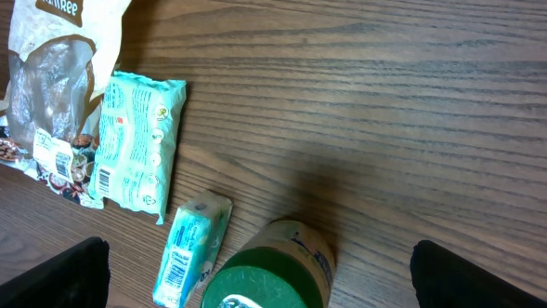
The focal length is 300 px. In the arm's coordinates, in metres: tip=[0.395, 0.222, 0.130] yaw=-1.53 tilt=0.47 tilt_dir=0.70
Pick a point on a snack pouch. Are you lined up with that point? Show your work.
Snack pouch: pixel (143, 101)
Going straight down, the gripper lands at: (323, 181)
Offset right in the picture ≈ -0.137 m
Offset up in the picture ≈ 0.059 m
Picture right, in the arm's axes = (cos(yaw), sin(yaw)) = (cos(-1.53), sin(-1.53)) = (0.041, -0.999)
Picture up, in the arm's axes = (-sin(yaw), cos(yaw)) = (0.999, 0.041)
Move = offset right × picture right + offset up × picture up = -0.137 × (0.041, -0.999) + 0.059 × (0.999, 0.041) = (0.053, 0.139) m
Target = tip + move = (0.395, 0.222) + (0.053, 0.139) = (0.448, 0.361) m
Distance to move = √(0.053² + 0.139²) = 0.149 m
Lined up (within 0.02 m)? 0.149 ≥ 0.02, so no
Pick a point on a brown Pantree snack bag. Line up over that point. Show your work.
Brown Pantree snack bag: pixel (38, 137)
Going straight down, the gripper lands at: (323, 181)
Offset right in the picture ≈ -0.256 m
Offset up in the picture ≈ 0.029 m
Picture right, in the arm's axes = (cos(yaw), sin(yaw)) = (cos(-1.53), sin(-1.53)) = (0.041, -0.999)
Picture up, in the arm's axes = (-sin(yaw), cos(yaw)) = (0.999, 0.041)
Move = offset right × picture right + offset up × picture up = -0.256 × (0.041, -0.999) + 0.029 × (0.999, 0.041) = (0.018, 0.257) m
Target = tip + move = (0.395, 0.222) + (0.018, 0.257) = (0.413, 0.479) m
Distance to move = √(0.018² + 0.257²) = 0.258 m
Already lined up (within 0.02 m)? 0.258 ≥ 0.02, so no
